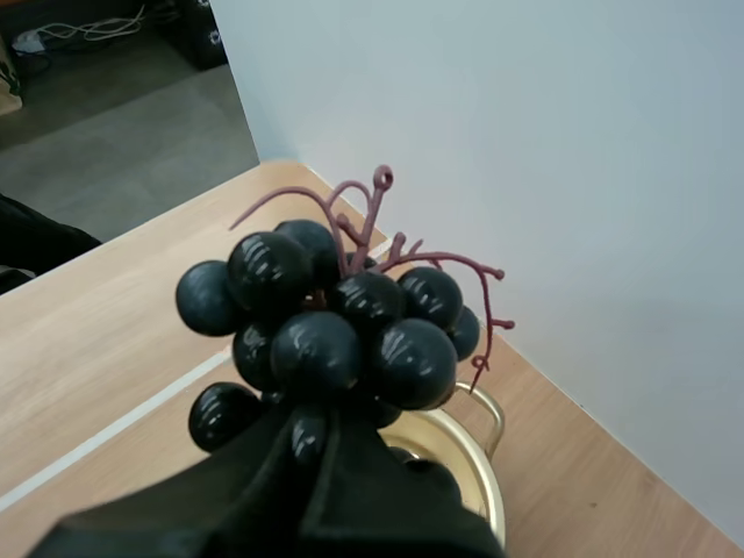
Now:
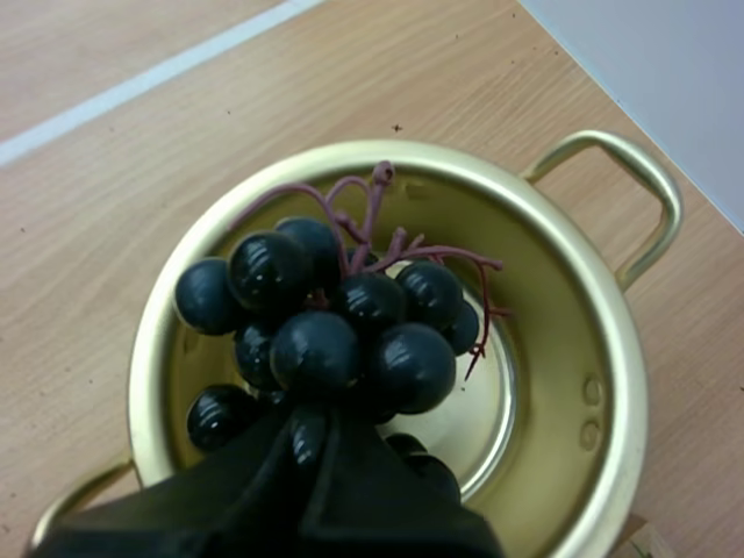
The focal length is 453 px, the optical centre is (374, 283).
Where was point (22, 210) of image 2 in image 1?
[164, 434]
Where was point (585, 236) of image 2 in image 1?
[464, 429]
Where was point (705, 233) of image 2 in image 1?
[558, 407]
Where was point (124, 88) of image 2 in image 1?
[219, 354]
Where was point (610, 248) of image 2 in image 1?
[505, 423]
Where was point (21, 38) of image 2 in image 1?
[161, 331]
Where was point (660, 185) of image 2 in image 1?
[490, 404]
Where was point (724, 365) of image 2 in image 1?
[580, 489]
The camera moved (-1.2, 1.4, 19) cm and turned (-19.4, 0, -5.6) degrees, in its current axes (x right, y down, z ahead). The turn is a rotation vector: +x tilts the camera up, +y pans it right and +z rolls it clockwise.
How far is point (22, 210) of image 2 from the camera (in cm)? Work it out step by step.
In image 1: (164, 434)
Lens distortion: small
Corrected for the turn = (164, 434) rotated by (19.4, 0, 5.6) degrees = (168, 256)
Disparity in x = 168 − 22 = 146 px
Pixels from centre = 168 − 374 = -206 px
Depth = (focal length × move right − pixels from centre × move ahead) / disparity = (453 × (-1.2) − (-206) × 19) / 146 = (-543.6 − (-3914)) / 146 = 3370.4 / 146 = 23.1 cm
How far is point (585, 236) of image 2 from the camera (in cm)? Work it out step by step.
In image 1: (464, 429)
Lens distortion: small
Corrected for the turn = (464, 429) rotated by (19.4, 0, 5.6) degrees = (453, 279)
Disparity in x = 453 − 585 = -132 px
Pixels from centre = 453 − 374 = 79 px
Depth = (focal length × move right − pixels from centre × move ahead) / disparity = (453 × (-1.2) − 79 × 19) / (-132) = (-543.6 − 1501) / (-132) = -2044.6 / (-132) = 15.5 cm
